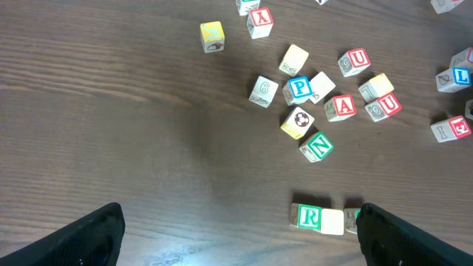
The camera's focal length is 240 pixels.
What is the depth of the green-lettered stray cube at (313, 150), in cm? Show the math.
Real size: about 3.8 cm
Edges: (306, 157), (327, 138)
Size in the image = sqrt((327 - 306)^2 + (157 - 138)^2) = 28 px
Depth = focal length * real size / size in the image = 240 * 3.8 / 28 = 32.6 cm
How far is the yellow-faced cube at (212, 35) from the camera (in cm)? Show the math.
Real size: about 4.0 cm
Edges: (210, 22), (215, 51)
Size in the image = sqrt((215 - 210)^2 + (51 - 22)^2) = 29 px
Depth = focal length * real size / size in the image = 240 * 4.0 / 29 = 33.1 cm
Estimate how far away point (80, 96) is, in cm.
32.8
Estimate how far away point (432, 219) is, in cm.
35.0
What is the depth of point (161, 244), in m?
0.299
